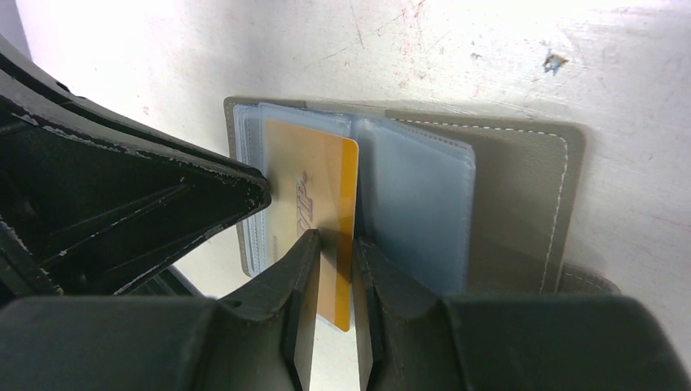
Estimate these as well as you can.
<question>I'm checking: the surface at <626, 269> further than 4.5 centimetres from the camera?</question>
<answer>Yep.</answer>
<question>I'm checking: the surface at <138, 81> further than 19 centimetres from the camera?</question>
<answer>Yep.</answer>
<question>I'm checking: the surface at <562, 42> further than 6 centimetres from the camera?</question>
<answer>Yep.</answer>
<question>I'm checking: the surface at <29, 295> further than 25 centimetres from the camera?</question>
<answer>Nope.</answer>
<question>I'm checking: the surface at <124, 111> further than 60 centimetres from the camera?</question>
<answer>Nope.</answer>
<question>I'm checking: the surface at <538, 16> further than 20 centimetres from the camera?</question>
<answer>Nope.</answer>
